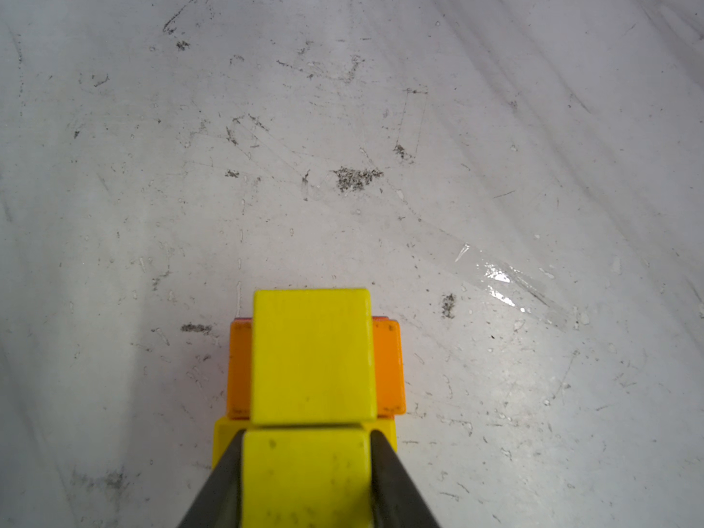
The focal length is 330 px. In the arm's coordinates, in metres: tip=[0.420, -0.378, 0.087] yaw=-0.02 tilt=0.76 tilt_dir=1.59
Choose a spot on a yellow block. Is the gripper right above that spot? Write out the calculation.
Yellow block: at (307, 496)
Spot straight below the gripper: (309, 453)
Offset right in the picture ≈ 0.001 m
Offset up in the picture ≈ -0.003 m
Picture right, in the arm's axes = (cos(yaw), sin(yaw)) = (cos(-0.02), sin(-0.02)) = (1.000, -0.020)
Picture up, in the arm's axes = (-sin(yaw), cos(yaw)) = (0.020, 1.000)
Move = offset right × picture right + offset up × picture up = 0.001 × (1.000, -0.020) + (-0.003) × (0.020, 1.000) = (0.001, -0.003) m
Goal = tip + move = (0.420, -0.378) + (0.001, -0.003) = (0.421, -0.381) m
Distance to move = √(0.001² + (-0.003)²) = 0.003 m
Lined up (within 0.02 m)? 0.003 < 0.02, so yes
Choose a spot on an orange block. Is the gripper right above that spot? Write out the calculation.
Orange block: at (387, 370)
Spot straight below the gripper: (309, 453)
Offset right in the picture ≈ 0.026 m
Offset up in the picture ≈ 0.022 m
Picture right, in the arm's axes = (cos(yaw), sin(yaw)) = (cos(-0.02), sin(-0.02)) = (1.000, -0.020)
Picture up, in the arm's axes = (-sin(yaw), cos(yaw)) = (0.020, 1.000)
Move = offset right × picture right + offset up × picture up = 0.026 × (1.000, -0.020) + 0.022 × (0.020, 1.000) = (0.026, 0.021) m
Goal = tip + move = (0.420, -0.378) + (0.026, 0.021) = (0.446, -0.357) m
Distance to move = √(0.026² + 0.021²) = 0.033 m
Lined up (within 0.02 m)? 0.033 ≥ 0.02, so no
